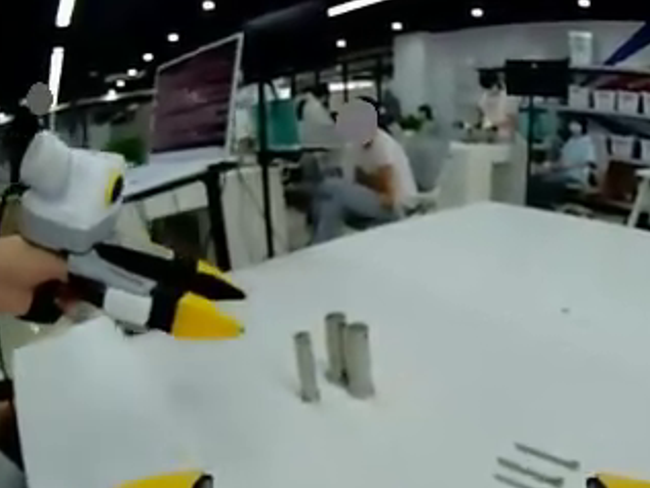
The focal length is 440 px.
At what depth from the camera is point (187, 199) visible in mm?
2048

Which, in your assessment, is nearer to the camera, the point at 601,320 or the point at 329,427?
the point at 329,427

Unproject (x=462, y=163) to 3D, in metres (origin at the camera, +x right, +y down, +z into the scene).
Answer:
(1.137, -0.701, 3.494)

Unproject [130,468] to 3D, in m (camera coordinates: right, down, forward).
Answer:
(-0.159, 0.168, 0.282)

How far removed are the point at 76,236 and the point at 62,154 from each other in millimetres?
56

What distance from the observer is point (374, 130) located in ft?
7.825

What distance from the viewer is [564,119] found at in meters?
4.676

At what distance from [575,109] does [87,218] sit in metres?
5.719

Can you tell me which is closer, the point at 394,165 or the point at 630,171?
the point at 394,165

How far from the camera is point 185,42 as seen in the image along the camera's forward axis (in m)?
4.997

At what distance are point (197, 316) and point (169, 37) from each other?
18.545 feet

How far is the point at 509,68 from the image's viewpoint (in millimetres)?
3600

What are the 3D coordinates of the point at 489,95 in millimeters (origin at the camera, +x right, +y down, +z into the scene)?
(1821, -1754, 4544)

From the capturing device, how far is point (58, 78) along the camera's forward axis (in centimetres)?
453.7

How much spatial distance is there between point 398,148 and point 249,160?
0.864 metres

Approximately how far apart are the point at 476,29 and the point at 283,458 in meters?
6.537

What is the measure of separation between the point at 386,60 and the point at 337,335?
665.0 cm

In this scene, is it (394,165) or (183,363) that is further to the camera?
(394,165)

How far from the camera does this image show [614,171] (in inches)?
172.57

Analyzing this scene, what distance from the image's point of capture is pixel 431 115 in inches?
239.77

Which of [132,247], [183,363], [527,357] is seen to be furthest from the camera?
[183,363]

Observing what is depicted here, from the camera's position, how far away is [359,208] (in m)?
2.514

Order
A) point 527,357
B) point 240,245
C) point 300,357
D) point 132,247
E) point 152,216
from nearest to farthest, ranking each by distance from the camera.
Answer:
point 132,247
point 300,357
point 527,357
point 152,216
point 240,245
